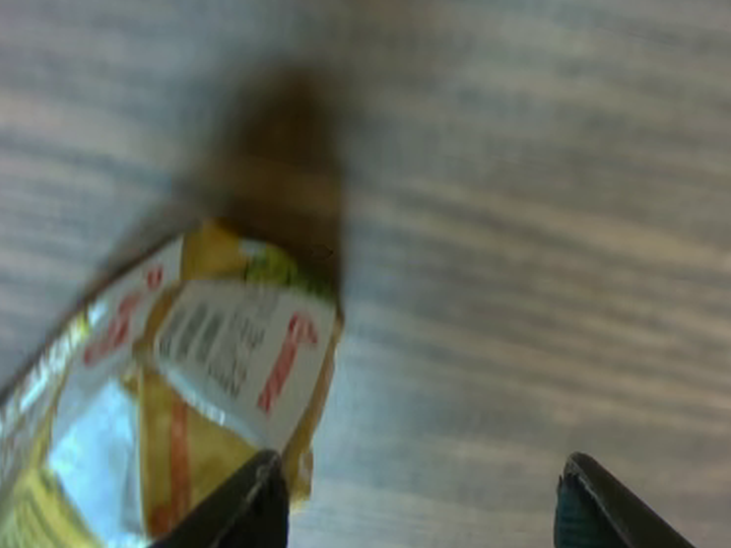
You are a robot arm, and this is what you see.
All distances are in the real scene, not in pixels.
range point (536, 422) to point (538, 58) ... 9.1 cm
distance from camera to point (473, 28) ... 11.1 cm
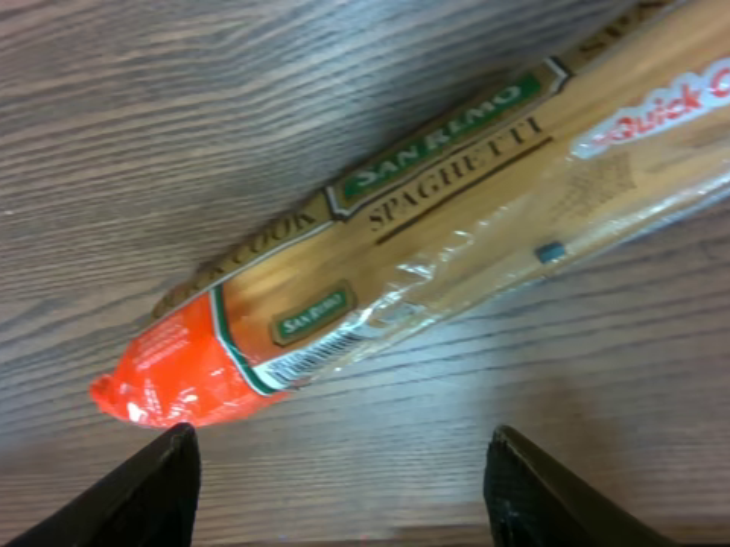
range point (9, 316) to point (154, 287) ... 9.0 cm
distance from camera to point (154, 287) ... 22.8 cm
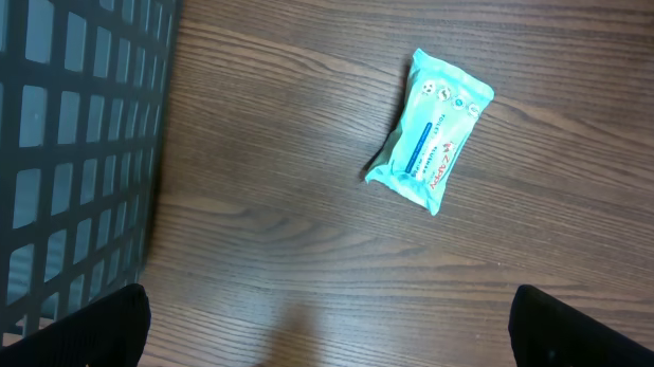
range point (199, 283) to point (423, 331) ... 24.5 cm
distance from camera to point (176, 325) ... 36.6 cm
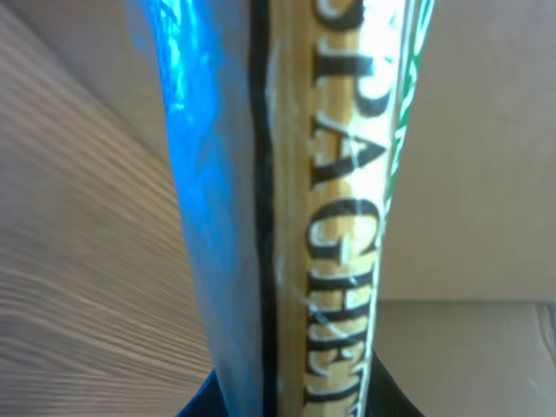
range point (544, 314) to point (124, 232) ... 74.6 cm
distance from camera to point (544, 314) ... 67.0 cm
